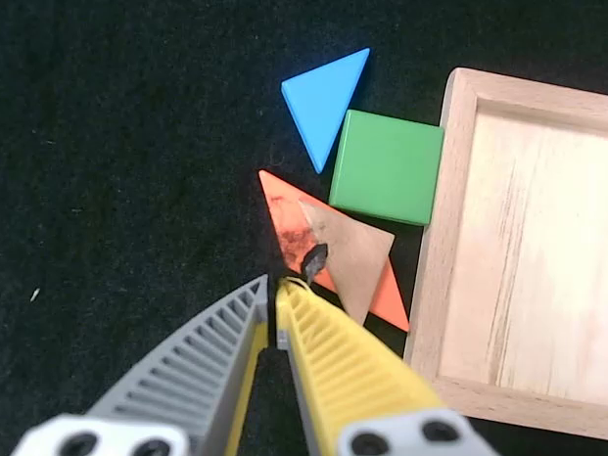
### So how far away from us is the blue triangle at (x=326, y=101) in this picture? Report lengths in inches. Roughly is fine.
roughly 6 inches

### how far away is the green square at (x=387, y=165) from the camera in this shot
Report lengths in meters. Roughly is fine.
roughly 0.15 meters

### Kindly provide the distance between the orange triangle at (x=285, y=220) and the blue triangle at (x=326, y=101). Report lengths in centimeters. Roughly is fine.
roughly 5 centimeters

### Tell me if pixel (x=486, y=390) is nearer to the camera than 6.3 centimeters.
no

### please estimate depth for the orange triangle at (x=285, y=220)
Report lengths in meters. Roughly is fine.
roughly 0.15 meters

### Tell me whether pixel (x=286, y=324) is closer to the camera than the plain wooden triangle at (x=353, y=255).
yes

